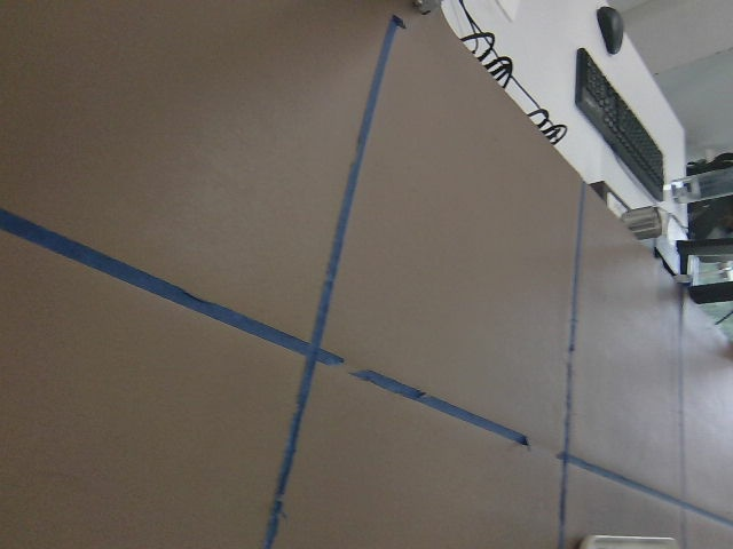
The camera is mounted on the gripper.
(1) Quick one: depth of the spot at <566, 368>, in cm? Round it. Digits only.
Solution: 68
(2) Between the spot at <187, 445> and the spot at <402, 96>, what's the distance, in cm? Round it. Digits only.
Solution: 37
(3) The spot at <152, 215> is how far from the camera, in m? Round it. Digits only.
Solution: 0.34
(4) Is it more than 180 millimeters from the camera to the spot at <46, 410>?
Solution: yes
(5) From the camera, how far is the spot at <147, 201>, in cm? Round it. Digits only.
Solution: 33
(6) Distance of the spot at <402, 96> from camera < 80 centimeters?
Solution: yes
